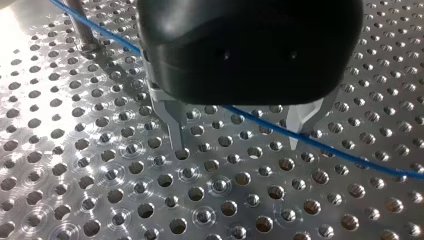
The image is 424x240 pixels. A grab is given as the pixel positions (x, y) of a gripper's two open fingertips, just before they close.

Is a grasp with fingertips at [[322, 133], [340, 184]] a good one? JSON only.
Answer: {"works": true}

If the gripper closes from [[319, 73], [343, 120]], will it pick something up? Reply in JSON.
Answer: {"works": false, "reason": "misses"}

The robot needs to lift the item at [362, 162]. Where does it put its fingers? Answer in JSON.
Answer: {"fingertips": [[322, 131], [341, 187]]}

